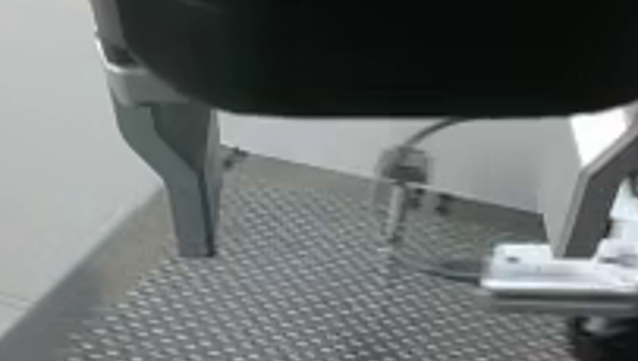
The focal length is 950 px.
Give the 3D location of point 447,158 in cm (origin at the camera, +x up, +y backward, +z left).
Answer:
(3.4, -145.9, -19.7)

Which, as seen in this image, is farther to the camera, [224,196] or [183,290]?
[224,196]

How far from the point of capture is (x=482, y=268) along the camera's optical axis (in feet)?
2.955

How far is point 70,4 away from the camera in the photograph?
5.194ft

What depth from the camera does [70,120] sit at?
5.516 feet

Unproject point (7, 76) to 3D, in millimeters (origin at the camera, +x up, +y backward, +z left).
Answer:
(182, -1677, 546)

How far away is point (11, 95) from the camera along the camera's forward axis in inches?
66.59

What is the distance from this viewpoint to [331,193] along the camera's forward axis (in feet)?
3.313

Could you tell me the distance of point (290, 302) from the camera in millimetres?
814

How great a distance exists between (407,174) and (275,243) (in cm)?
15.7

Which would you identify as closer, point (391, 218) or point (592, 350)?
point (592, 350)

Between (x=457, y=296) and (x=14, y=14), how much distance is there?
1.072 m

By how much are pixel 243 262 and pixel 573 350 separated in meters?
0.368

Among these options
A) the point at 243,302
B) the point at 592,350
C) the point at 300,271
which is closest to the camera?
the point at 592,350

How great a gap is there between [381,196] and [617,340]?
479mm

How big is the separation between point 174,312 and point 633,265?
415 mm

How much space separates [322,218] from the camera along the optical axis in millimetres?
958

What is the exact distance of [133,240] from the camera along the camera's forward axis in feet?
2.880

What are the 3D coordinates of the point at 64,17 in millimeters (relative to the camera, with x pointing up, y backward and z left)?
(273, -1597, 425)

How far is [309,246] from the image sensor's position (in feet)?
2.963

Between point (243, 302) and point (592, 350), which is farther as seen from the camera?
point (243, 302)

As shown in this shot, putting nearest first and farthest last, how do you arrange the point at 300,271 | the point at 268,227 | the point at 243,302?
the point at 243,302 → the point at 300,271 → the point at 268,227

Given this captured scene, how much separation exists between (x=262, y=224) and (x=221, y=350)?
210mm
